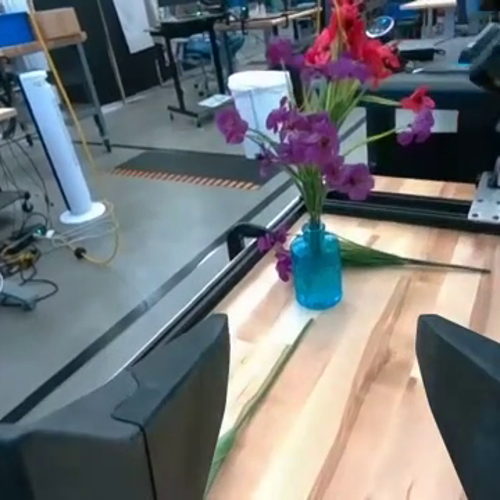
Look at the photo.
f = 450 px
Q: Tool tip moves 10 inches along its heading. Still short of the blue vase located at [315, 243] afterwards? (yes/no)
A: Yes.
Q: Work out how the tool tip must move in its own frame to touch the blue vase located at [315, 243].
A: 1.1 inches to the right / 4.8 inches down / 17.0 inches forward.
